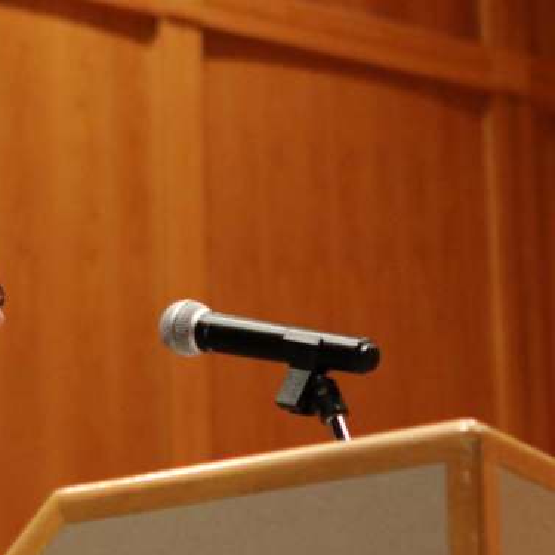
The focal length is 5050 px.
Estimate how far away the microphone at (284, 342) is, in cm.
422.5
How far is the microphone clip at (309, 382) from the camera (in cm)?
419.3
